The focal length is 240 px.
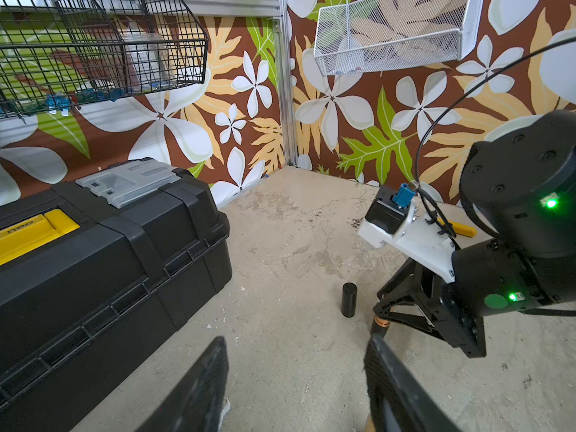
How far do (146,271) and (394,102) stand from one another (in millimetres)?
594

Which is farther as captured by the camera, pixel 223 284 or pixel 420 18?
pixel 420 18

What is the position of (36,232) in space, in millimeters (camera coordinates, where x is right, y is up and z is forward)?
(-259, -16, 263)

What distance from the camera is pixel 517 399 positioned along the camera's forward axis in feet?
0.817

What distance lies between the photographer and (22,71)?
0.330 metres

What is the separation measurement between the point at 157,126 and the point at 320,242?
0.391m

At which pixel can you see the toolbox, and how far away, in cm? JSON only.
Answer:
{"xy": [87, 243], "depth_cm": 24.4}

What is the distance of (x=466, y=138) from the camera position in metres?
0.509

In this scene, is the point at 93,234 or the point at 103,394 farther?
the point at 103,394

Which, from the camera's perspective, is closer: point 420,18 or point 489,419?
point 489,419

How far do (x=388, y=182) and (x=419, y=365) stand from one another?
0.488 meters

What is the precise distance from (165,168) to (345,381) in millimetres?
351

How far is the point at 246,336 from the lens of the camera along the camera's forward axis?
34.0 cm

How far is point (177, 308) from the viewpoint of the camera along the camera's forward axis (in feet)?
1.114

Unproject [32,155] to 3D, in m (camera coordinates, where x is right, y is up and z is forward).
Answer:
(-0.376, 0.083, 0.374)

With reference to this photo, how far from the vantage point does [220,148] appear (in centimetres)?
62.7

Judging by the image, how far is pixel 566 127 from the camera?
127mm

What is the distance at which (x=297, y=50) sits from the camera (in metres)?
0.666
